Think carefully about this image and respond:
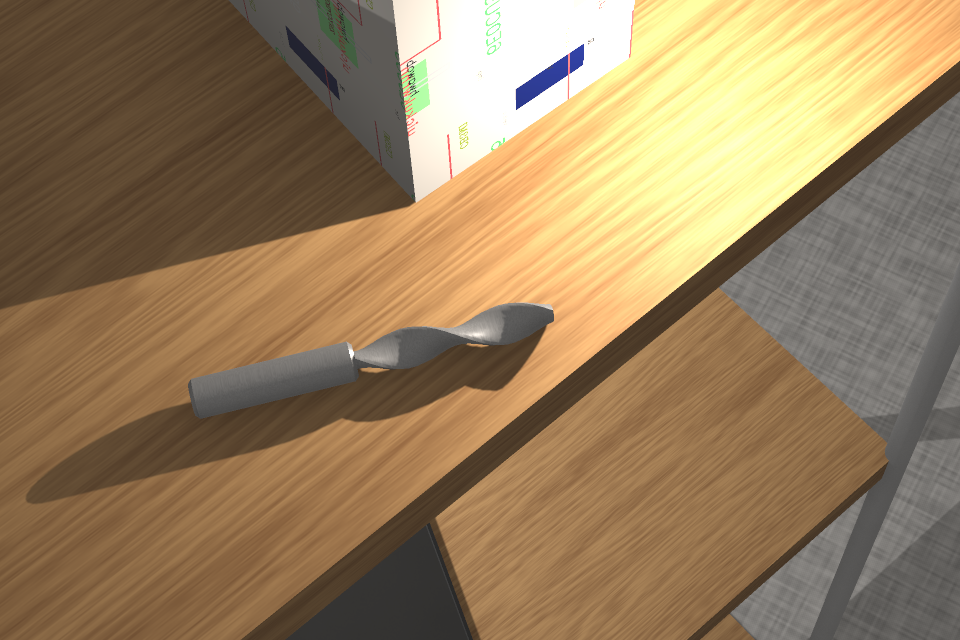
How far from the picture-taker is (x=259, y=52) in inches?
17.72

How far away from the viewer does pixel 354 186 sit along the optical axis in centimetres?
43.1

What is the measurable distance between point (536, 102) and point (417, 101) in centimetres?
4.5

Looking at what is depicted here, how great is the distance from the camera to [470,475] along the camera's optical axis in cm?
40.6

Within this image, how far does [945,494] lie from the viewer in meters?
1.081

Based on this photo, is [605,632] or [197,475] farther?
[605,632]

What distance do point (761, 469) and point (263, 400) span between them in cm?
37.2

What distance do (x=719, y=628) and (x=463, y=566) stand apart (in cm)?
34.9

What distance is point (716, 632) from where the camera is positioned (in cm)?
102.7

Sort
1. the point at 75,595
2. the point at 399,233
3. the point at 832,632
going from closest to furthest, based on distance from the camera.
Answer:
1. the point at 75,595
2. the point at 399,233
3. the point at 832,632

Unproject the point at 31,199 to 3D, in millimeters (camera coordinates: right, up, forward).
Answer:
(-106, 28, 432)

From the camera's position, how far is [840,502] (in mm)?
725

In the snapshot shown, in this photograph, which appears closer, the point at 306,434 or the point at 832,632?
the point at 306,434

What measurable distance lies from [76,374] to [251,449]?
0.146 feet

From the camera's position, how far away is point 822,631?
3.002 feet

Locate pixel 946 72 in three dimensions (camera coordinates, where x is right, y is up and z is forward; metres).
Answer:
(0.113, 0.060, 0.442)

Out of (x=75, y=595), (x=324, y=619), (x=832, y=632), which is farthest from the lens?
(x=832, y=632)

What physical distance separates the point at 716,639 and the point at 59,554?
686 millimetres

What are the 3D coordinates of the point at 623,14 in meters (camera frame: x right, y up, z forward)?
(0.033, 0.071, 0.427)

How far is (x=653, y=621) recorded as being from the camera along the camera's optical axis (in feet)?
2.311

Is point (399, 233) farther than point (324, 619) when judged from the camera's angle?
No

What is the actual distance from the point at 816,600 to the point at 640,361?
0.352m

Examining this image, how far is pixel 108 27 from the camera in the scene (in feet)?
1.493
